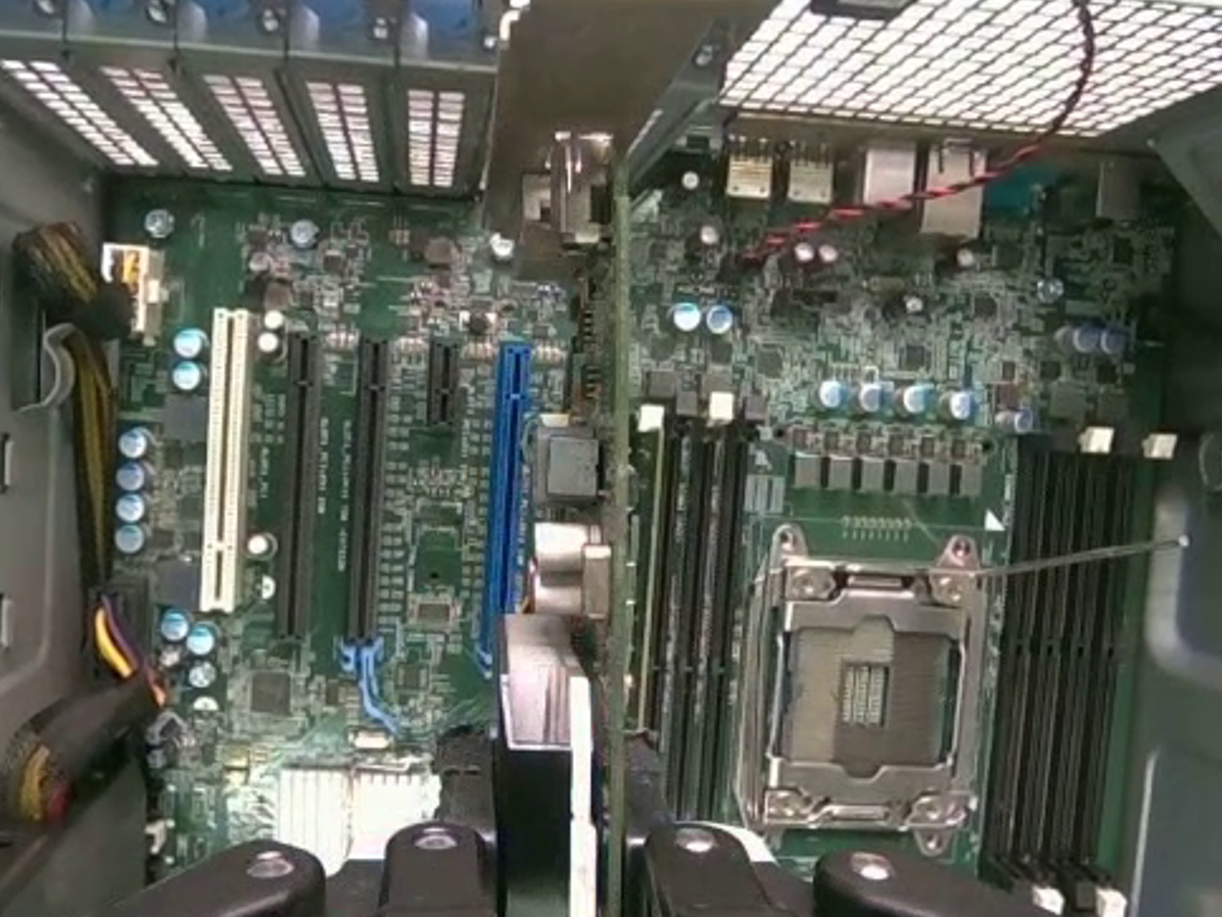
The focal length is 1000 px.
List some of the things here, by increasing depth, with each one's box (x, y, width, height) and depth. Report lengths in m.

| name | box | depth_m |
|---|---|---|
| black cable bundle | [13, 222, 118, 367] | 0.220 |
| blue cable | [338, 639, 63, 96] | 0.290 |
| green motherboard | [111, 179, 1061, 690] | 0.294 |

